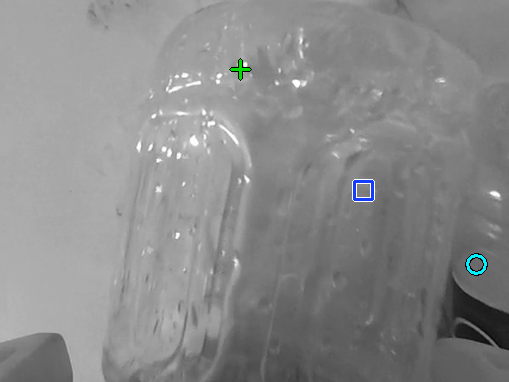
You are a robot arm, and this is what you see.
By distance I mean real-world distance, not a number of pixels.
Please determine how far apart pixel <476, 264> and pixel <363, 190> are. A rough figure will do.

0.05 metres.

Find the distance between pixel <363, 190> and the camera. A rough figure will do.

0.11 metres.

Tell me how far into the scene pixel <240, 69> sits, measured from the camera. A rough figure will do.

0.12 metres.

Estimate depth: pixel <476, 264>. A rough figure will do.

0.14 metres.

